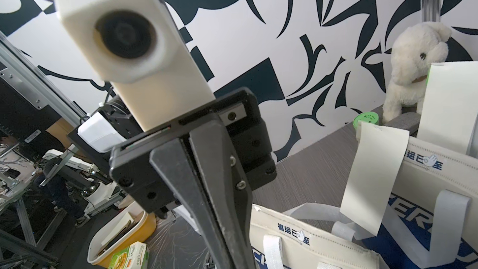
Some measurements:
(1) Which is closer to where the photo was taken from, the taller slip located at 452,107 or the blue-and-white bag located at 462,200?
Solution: blue-and-white bag
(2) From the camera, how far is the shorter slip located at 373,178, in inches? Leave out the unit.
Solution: 12.3
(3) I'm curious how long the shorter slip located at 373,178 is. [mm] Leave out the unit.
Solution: 136
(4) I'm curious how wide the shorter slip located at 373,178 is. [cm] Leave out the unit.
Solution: 6.4
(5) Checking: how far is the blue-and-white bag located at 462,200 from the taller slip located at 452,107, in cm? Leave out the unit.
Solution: 16.4
